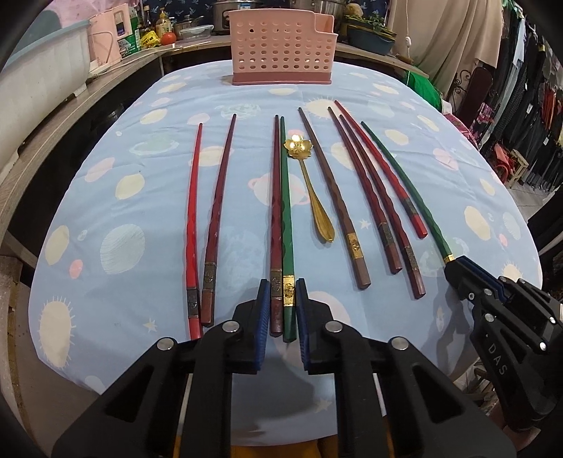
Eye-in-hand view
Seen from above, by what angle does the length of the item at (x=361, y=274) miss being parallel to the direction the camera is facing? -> About 16 degrees.
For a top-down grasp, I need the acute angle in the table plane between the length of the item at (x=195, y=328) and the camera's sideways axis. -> About 80 degrees.
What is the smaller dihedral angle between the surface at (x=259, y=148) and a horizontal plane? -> About 0 degrees.
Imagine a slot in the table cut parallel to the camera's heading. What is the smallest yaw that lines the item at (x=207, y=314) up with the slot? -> About 4 degrees.
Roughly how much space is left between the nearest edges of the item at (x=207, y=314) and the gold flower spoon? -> About 0.049 meters.
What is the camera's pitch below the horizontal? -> About 57 degrees.
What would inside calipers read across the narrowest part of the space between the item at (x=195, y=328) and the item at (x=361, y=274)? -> About 0.091 meters.
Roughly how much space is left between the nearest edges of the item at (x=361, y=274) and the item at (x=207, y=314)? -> About 0.060 meters.
